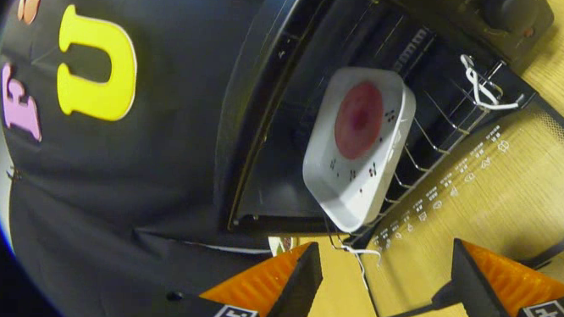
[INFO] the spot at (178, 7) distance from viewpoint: 49.6 cm.
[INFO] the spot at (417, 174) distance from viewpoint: 21.4 cm.
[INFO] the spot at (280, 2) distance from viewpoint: 13.3 cm.
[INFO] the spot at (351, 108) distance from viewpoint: 26.1 cm.
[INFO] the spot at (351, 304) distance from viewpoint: 34.0 cm.
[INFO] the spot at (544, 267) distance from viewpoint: 11.8 cm.
